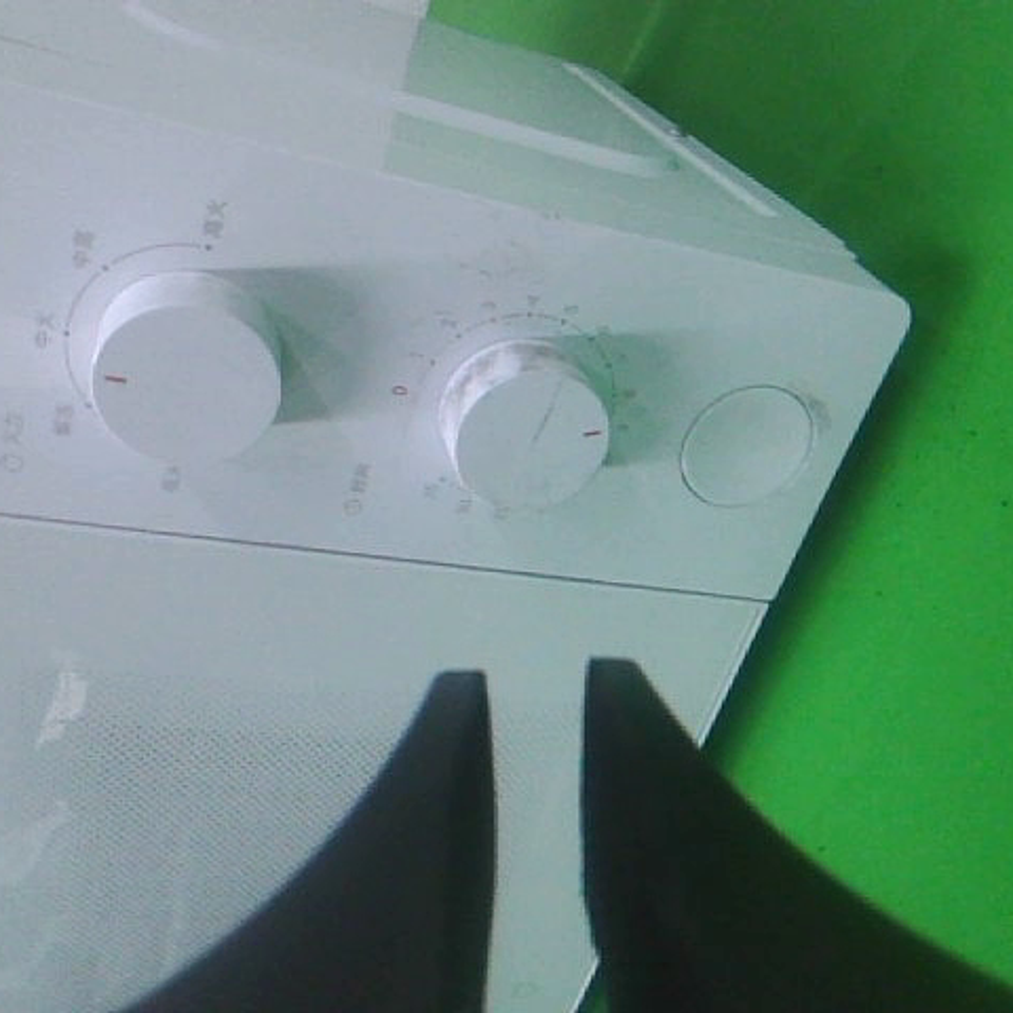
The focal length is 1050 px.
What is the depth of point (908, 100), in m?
0.302
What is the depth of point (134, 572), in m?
0.252
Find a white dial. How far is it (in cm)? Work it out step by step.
Location: (188, 347)
Endpoints: (186, 273), (186, 461)
Span in pixels = 461 - 273 = 188 px
Actual span: about 3.9 cm
Depth = focal length * actual span / span in pixels = 1050 * 3.9 / 188 = 21.8 cm
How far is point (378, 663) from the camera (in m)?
0.282
